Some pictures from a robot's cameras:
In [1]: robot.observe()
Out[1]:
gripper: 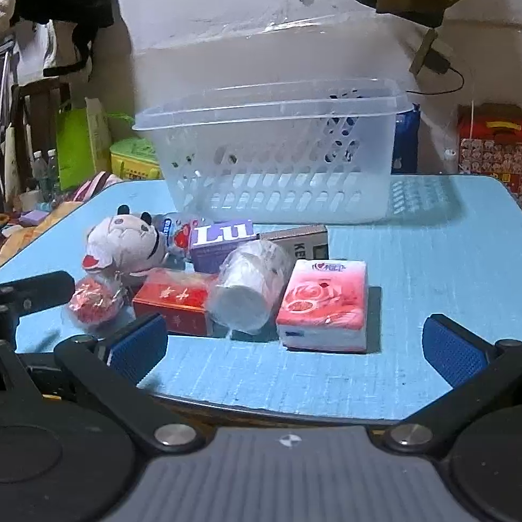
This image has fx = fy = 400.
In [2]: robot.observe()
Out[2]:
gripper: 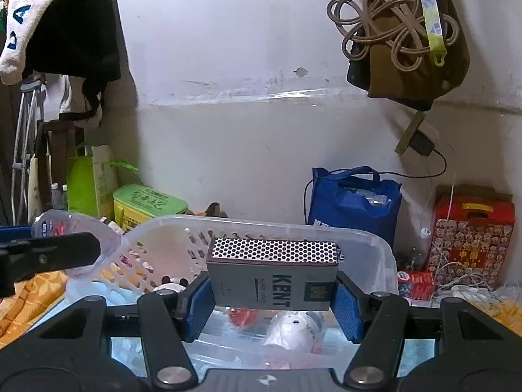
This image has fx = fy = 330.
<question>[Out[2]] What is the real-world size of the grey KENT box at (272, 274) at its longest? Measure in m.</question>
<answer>I'd put the grey KENT box at (272, 274) at 0.051 m.</answer>
